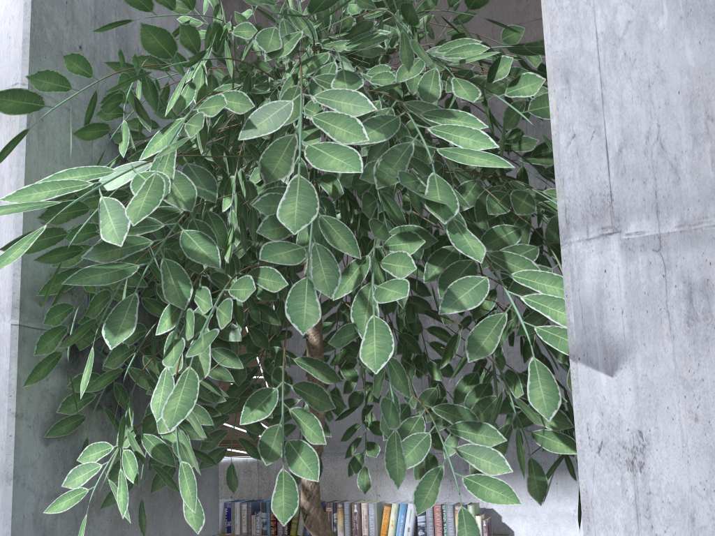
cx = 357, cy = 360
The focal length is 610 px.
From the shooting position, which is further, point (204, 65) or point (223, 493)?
point (223, 493)

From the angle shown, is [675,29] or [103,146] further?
[103,146]

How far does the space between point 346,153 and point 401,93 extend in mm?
433

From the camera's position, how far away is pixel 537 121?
160 inches

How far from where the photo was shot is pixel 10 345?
0.87m

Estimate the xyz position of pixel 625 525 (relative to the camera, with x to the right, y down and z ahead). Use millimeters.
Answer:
(241, 148, 549)

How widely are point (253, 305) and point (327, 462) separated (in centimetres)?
328

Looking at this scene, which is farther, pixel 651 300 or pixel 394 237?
pixel 394 237

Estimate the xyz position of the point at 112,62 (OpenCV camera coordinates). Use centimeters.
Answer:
(-38, -46, 94)

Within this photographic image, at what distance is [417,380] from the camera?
4.18 metres

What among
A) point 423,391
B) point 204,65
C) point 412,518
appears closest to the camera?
point 204,65

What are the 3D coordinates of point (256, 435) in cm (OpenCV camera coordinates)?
(-21, 16, 126)

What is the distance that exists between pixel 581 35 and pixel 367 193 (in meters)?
0.28

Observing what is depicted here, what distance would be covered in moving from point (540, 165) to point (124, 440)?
807 mm

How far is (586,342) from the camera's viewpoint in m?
0.58

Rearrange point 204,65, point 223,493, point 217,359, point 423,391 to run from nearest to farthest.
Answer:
1. point 204,65
2. point 217,359
3. point 423,391
4. point 223,493

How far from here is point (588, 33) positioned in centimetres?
61

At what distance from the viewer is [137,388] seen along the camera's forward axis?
1.08 metres

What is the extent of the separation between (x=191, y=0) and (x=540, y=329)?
0.67m

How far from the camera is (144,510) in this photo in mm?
929

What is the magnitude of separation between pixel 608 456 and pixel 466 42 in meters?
0.56

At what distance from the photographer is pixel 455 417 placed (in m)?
0.74

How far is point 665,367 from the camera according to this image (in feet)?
1.81
